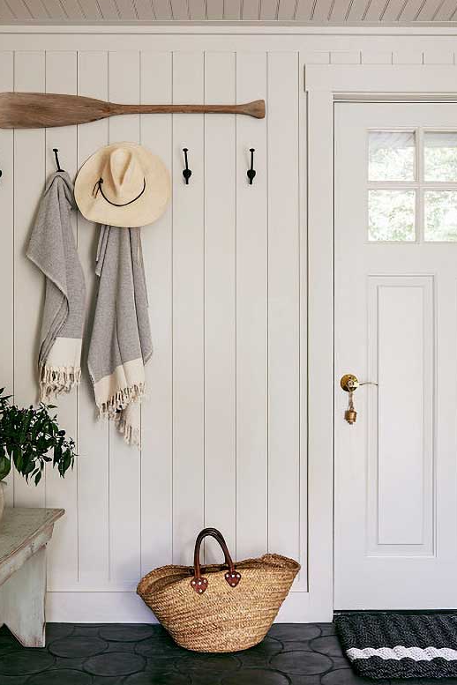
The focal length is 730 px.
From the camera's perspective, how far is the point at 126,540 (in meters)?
2.78

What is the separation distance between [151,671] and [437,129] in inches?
87.7

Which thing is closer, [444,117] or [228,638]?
[228,638]

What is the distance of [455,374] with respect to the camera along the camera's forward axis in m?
2.85

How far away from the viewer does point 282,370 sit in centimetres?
280

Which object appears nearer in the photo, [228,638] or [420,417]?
[228,638]

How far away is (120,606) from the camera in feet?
9.03

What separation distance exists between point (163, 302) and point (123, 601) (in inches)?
44.7

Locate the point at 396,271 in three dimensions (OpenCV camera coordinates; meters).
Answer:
(0.66, -0.28, 2.86)

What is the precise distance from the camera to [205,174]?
9.26 ft

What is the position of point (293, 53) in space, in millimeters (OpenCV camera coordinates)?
(249, -1106, 2826)

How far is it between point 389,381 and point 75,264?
1279 mm

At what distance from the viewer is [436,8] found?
8.80ft

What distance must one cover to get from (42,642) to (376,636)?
1145mm

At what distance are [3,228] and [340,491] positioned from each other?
1.64 m

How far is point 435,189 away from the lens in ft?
9.41

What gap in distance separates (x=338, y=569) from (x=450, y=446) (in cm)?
65

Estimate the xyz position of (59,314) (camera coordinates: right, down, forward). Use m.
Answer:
(-0.61, -0.10, 2.69)

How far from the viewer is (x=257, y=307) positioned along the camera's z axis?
281cm

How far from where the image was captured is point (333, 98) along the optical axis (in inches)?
112
